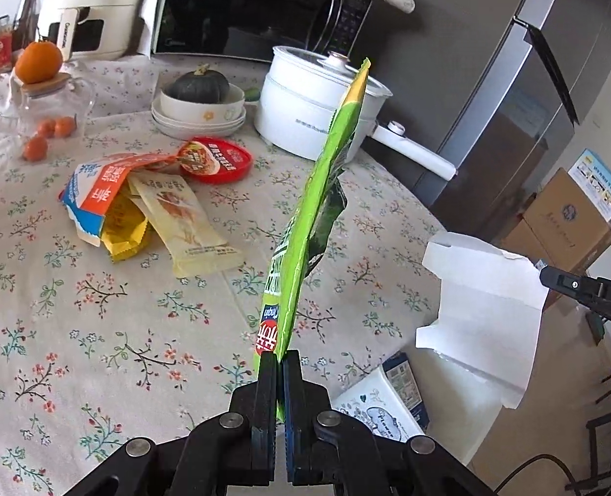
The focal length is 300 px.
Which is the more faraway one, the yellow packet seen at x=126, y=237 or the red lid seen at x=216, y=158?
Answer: The red lid
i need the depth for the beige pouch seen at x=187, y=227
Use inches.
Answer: 11.5 in
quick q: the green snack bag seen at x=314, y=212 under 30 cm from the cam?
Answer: Yep
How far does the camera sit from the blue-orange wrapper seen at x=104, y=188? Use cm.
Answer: 25.5 cm
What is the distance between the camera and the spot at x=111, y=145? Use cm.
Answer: 39.1 cm
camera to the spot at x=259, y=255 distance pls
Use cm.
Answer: 34.2 cm
